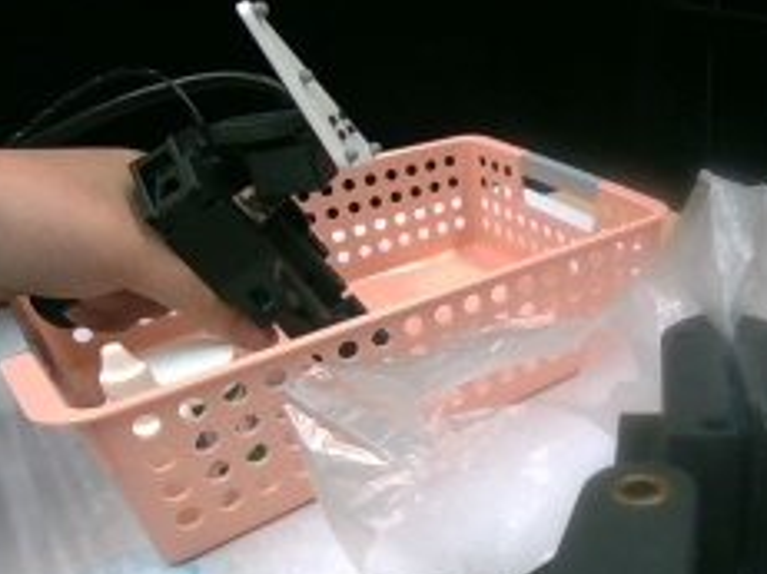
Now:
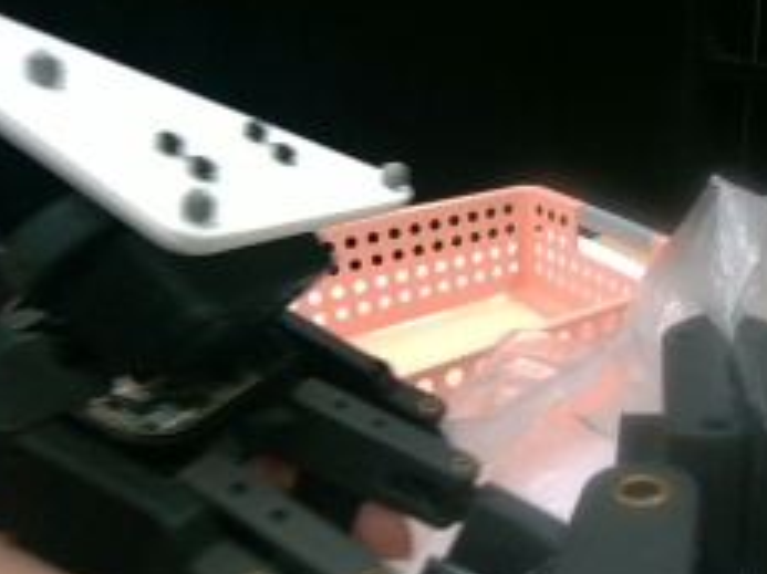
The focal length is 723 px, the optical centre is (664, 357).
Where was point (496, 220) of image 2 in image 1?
[437, 173]
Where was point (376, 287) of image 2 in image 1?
hidden
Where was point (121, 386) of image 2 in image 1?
out of view
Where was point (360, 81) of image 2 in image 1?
[300, 33]
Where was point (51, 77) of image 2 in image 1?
out of view
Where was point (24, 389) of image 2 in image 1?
out of view
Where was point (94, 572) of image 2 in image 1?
out of view
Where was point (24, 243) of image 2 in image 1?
out of view
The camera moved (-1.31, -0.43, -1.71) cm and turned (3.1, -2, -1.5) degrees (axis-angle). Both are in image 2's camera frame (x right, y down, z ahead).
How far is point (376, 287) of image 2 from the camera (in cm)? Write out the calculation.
In image 1: hidden, so can't triangulate
Depth by eye ≈ 49.0 cm
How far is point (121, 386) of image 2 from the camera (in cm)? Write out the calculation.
In image 1: out of view, so can't triangulate
Depth by eye ≈ 14.3 cm
